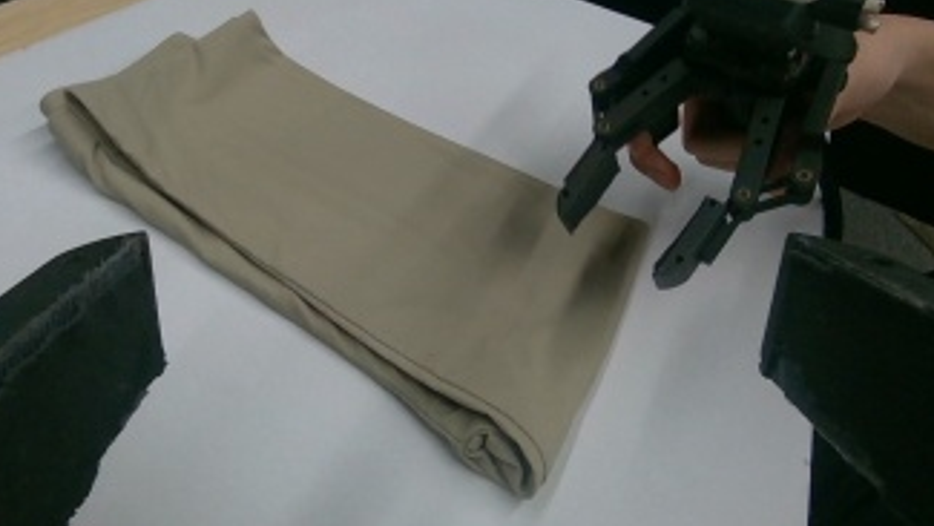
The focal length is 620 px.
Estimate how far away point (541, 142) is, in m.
0.413
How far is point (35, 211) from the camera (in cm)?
30.9
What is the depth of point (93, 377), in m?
0.069
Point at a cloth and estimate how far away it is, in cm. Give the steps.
Location: (343, 214)
Edges: (69, 86), (601, 370)
Span in the image = √((601 − 69)² + (370 − 86)²) = 603 px
Actual span ≈ 31.4 cm
Distance = focal length × actual span / span in the image = 620 × 31.4 / 603 = 32.3 cm
